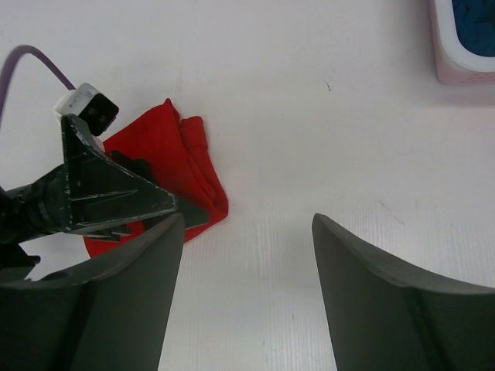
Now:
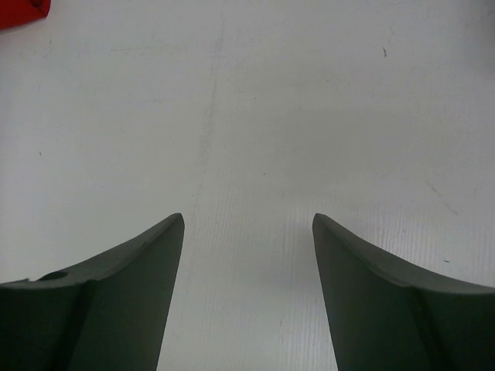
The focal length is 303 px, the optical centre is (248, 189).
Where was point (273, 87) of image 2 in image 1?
[233, 123]
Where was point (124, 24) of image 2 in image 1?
[82, 69]
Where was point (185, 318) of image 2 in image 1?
[171, 352]
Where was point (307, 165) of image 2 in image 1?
[272, 193]
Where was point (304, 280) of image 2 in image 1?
[280, 299]
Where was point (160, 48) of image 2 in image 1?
[121, 91]
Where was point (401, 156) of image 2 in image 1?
[353, 178]
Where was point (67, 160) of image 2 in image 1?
hidden
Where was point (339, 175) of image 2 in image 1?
[301, 200]
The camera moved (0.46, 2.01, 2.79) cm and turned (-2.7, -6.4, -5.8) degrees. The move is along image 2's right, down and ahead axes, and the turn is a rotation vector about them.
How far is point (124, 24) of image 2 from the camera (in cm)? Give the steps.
In image 1: (82, 69)
Lens distortion: small
Corrected for the turn = (82, 69) rotated by (2.7, 6.4, 5.8) degrees = (134, 45)
Disparity in y = 45 - 24 = 21 px
Pixels from centre = 45 - 189 = -144 px
Depth = (focal length · move down - pixels from centre · move ahead) / disparity = (303 · 2.01 - (-144) · 2.79) / 21 = (609.03 - (-401.76)) / 21 = 1010.79 / 21 = 48.1 cm
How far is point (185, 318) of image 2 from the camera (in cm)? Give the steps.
In image 1: (171, 352)
Lens distortion: small
Corrected for the turn = (171, 352) rotated by (2.7, 6.4, 5.8) degrees = (193, 324)
Disparity in x = 193 - 185 = 8 px, too small to triangulate
Depth by eye ≈ 37.2 cm
